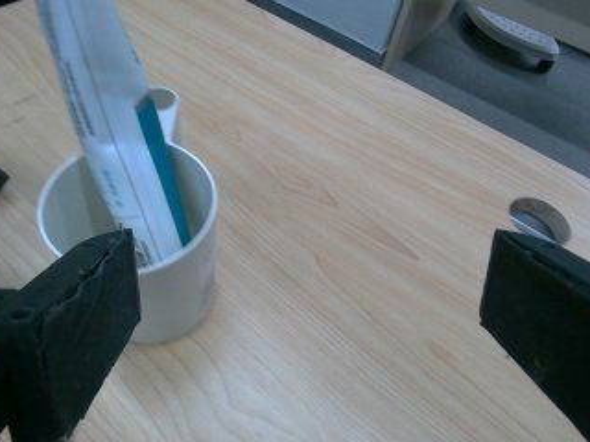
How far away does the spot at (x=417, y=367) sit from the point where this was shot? 0.249 m
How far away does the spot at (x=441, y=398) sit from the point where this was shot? 0.241 m
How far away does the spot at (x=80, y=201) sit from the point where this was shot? 0.191 m
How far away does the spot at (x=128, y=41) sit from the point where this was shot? 0.160 m
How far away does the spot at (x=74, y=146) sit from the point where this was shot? 0.313 m
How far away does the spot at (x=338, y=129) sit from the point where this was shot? 0.366 m
